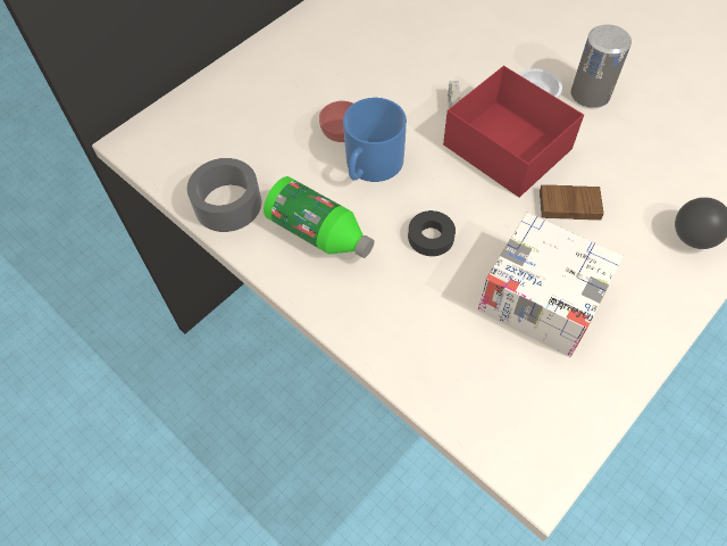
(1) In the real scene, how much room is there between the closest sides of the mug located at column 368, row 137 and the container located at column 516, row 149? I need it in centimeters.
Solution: 6.7 cm
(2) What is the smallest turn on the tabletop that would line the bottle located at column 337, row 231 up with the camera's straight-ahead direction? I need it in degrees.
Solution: 53°
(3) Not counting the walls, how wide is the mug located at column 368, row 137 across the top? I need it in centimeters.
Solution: 8.8 cm
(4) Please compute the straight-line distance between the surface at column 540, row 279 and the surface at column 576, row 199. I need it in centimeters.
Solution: 21.2 cm
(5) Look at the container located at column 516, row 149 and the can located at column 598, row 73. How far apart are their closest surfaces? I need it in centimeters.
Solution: 8.5 cm
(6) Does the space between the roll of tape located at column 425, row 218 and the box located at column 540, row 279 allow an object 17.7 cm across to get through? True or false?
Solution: false
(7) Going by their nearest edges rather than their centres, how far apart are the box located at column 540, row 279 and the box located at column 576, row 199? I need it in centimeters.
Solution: 6.6 cm
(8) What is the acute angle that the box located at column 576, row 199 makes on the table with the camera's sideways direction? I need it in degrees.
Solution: 4°
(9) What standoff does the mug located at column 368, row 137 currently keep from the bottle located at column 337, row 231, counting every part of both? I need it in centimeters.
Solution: 5.4 cm
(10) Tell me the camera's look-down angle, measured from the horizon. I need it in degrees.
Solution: 58°
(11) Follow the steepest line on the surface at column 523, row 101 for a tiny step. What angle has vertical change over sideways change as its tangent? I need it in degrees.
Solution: 90°
